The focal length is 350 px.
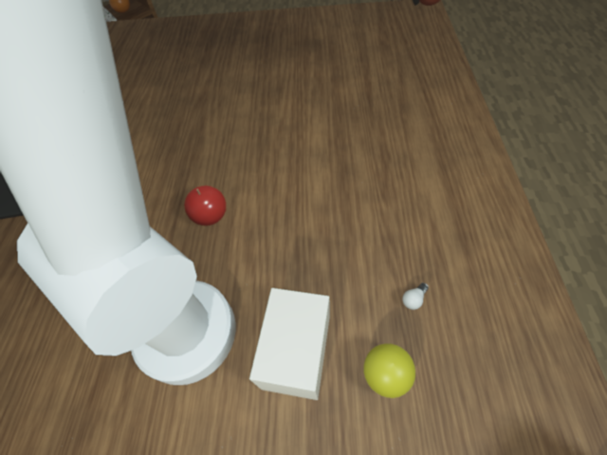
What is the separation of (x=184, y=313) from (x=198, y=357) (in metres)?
0.08

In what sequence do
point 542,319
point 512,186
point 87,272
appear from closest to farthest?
1. point 87,272
2. point 542,319
3. point 512,186

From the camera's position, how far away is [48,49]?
0.510ft

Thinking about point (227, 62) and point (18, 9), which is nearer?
point (18, 9)

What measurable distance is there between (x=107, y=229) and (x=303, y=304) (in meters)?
0.23

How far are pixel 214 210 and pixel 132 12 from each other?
135.0cm

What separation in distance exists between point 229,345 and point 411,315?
0.774ft

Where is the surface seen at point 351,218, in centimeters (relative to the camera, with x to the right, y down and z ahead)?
(7.5, -1.4, 54.1)

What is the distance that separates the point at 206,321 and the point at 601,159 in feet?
6.35

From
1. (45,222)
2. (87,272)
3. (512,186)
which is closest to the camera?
(45,222)

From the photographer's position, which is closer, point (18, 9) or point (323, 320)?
point (18, 9)

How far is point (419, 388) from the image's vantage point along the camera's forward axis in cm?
40.5

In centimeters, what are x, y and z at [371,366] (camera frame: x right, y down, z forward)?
(7.4, 15.1, 37.8)

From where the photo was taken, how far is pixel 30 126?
0.17 metres

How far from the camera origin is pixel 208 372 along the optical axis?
0.42m

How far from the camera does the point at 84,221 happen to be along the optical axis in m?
0.22

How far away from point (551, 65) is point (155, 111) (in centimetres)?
224.1

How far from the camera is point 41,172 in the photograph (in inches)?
7.42

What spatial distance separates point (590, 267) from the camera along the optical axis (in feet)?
4.31

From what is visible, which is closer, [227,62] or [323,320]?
[323,320]

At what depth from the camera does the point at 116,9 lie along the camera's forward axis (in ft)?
4.54

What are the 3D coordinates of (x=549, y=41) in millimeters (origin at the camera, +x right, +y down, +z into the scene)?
(1495, -1132, 2111)

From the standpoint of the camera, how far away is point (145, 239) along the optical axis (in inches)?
10.62
